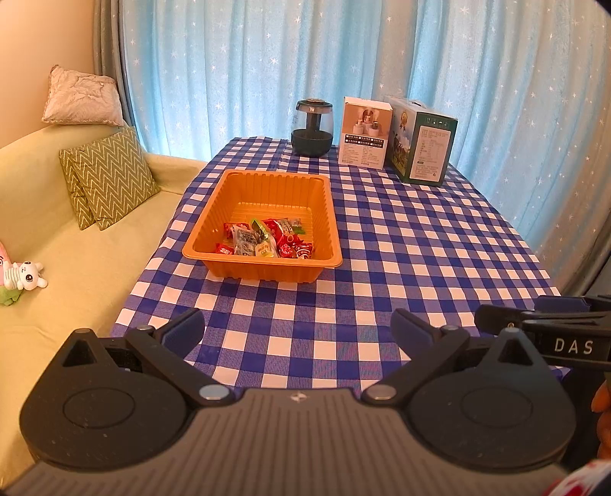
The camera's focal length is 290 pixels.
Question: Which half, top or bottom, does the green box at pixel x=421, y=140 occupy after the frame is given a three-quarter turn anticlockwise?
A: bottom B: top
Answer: A: bottom

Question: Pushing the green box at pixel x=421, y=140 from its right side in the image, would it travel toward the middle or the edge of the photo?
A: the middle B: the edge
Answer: A: the middle

